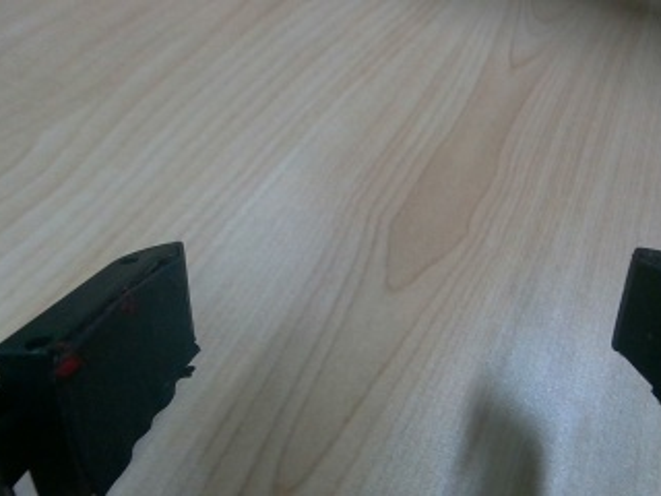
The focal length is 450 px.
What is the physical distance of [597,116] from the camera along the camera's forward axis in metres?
0.174

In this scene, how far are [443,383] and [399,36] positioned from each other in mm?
159

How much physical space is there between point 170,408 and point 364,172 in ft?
0.302

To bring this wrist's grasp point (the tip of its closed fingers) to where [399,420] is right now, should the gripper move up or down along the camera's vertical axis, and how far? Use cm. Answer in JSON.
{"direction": "down", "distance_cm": 3.5}

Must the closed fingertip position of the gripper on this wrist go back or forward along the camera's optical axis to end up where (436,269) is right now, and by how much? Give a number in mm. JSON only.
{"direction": "forward", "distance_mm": 19}

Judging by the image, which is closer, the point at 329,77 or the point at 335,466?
the point at 335,466

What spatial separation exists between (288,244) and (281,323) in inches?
1.01

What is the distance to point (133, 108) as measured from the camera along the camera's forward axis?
6.61 inches

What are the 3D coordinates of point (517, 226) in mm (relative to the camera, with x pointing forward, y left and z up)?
(141, -60, 7)

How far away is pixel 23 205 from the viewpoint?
0.141 meters

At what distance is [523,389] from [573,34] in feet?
0.606

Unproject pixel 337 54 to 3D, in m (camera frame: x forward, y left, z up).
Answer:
(0.191, -0.003, 0.083)

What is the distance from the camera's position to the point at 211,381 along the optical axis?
11.1 centimetres

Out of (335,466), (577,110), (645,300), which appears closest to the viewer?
(645,300)

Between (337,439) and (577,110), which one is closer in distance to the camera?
(337,439)

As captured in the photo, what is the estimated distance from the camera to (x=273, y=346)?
0.382 ft

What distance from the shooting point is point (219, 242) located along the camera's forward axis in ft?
0.442

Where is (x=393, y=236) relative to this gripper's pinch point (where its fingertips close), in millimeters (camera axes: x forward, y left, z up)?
(26, -2, 10)

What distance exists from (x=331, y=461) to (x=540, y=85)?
6.65 inches

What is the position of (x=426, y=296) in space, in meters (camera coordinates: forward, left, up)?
(0.125, -0.027, -0.014)

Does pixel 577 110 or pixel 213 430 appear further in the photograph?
pixel 577 110

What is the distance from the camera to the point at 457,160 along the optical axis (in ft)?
0.516

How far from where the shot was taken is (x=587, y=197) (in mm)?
148

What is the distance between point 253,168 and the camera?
0.500 feet

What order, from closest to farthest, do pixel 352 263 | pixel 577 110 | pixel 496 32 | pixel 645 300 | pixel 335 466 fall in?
pixel 645 300 < pixel 335 466 < pixel 352 263 < pixel 577 110 < pixel 496 32

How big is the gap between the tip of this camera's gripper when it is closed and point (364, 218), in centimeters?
3.4

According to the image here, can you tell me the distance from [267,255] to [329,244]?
19 millimetres
